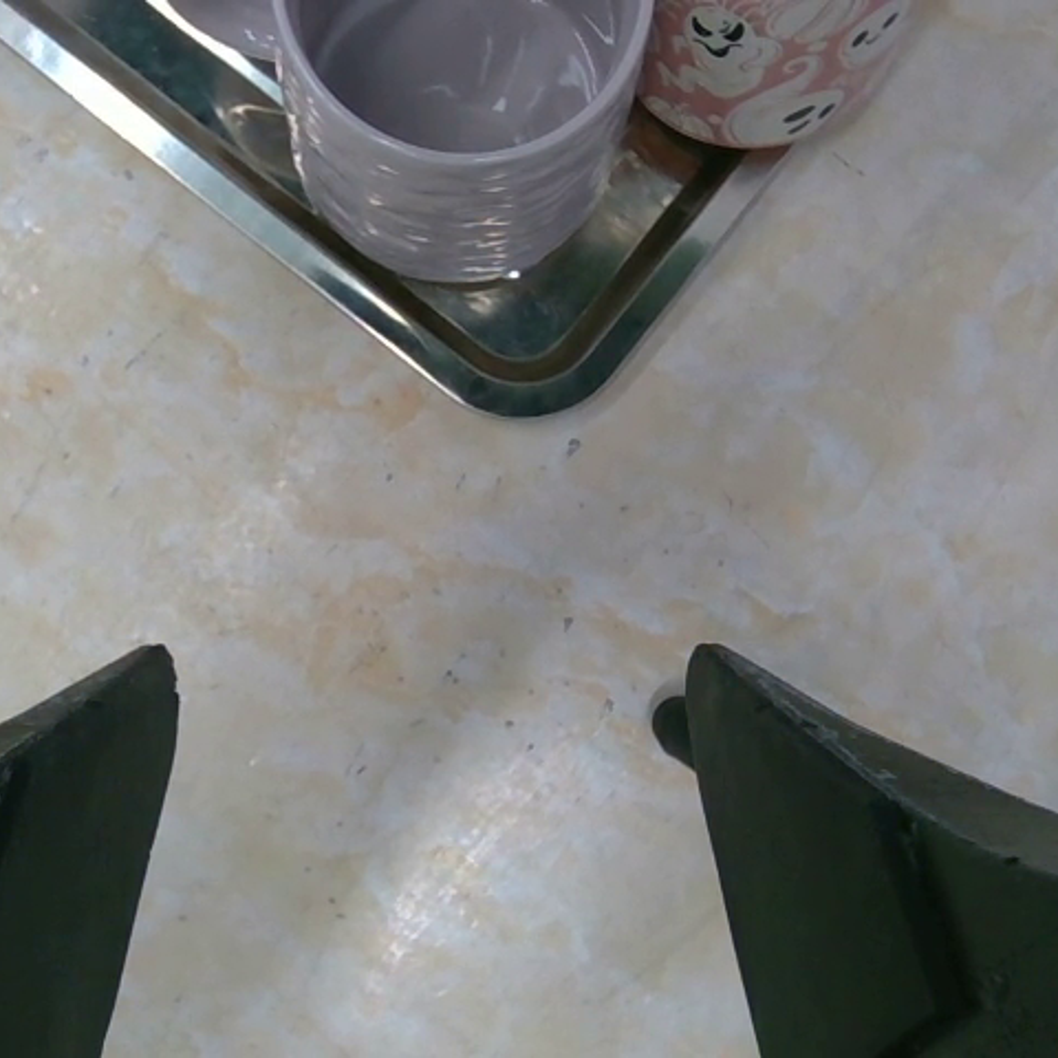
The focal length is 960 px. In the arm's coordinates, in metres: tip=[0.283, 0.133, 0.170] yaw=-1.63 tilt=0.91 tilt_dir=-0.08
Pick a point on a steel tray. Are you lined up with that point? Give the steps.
Steel tray: pixel (514, 364)
Spot straight below the gripper: (423, 619)
Offset right in the picture ≈ 0.028 m
Offset up in the picture ≈ 0.082 m
Picture right, in the arm's axes = (cos(yaw), sin(yaw)) = (cos(-1.63), sin(-1.63)) = (-0.059, -0.998)
Picture up, in the arm's axes = (-sin(yaw), cos(yaw)) = (0.998, -0.059)
Move = offset right * picture right + offset up * picture up = 0.028 * (-0.059, -0.998) + 0.082 * (0.998, -0.059) = (0.080, -0.033) m
Goal = tip + move = (0.283, 0.133) + (0.080, -0.033) = (0.363, 0.100) m
Length of the move = sqrt(0.080^2 + (-0.033)^2) = 0.087 m
Lined up (within 0.02 m)? 0.087 >= 0.02, so no
